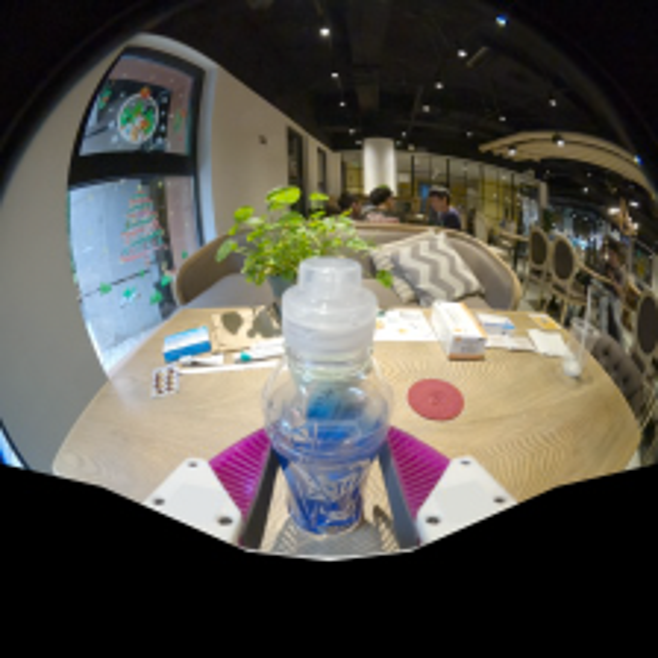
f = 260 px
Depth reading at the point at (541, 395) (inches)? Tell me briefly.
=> Somewhere near 12.7 inches.
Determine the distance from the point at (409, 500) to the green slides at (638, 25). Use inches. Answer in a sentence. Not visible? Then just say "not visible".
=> not visible
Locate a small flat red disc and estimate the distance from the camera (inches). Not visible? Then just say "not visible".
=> (436, 398), 14.0 inches
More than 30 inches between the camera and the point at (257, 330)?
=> Nope
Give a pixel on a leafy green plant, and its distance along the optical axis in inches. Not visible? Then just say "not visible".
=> (286, 236), 19.3 inches
